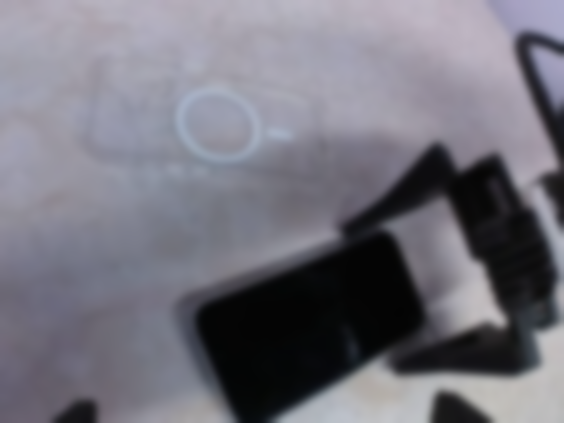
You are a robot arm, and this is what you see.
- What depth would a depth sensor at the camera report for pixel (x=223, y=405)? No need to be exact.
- 178 millimetres
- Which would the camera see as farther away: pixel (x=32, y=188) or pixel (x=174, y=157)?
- pixel (x=174, y=157)
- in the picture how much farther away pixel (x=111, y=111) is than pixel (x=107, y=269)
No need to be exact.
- 31 millimetres
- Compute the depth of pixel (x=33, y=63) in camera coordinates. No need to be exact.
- 199 millimetres
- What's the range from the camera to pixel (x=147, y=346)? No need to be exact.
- 174 millimetres
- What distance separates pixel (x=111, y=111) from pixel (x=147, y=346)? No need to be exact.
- 135 millimetres
